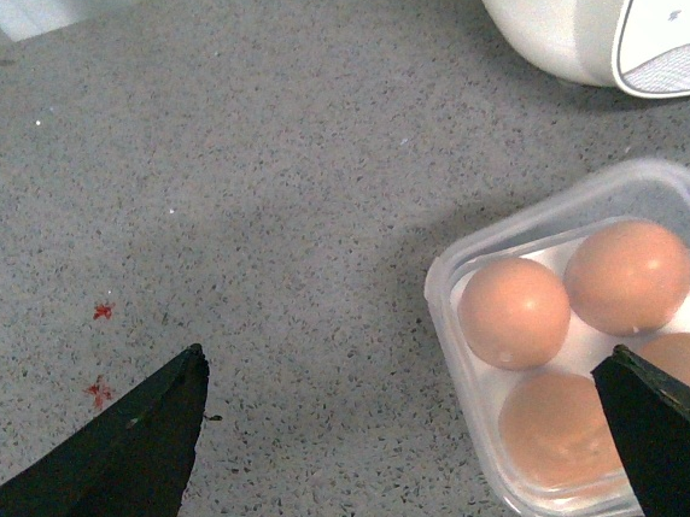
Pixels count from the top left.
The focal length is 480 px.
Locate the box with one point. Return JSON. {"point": [455, 327]}
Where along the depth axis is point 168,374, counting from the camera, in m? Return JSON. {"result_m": 0.087}
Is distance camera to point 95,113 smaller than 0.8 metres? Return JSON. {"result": true}
